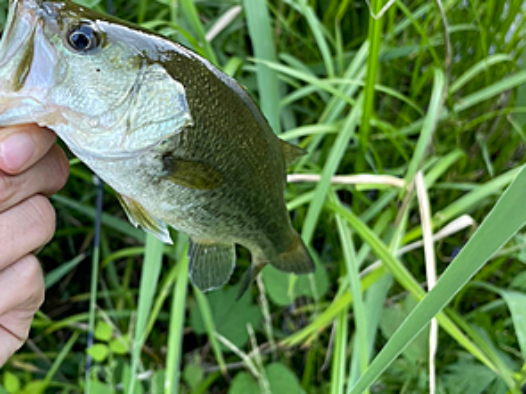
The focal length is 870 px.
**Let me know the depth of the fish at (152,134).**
0.381m

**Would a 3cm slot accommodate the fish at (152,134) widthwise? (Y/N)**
N

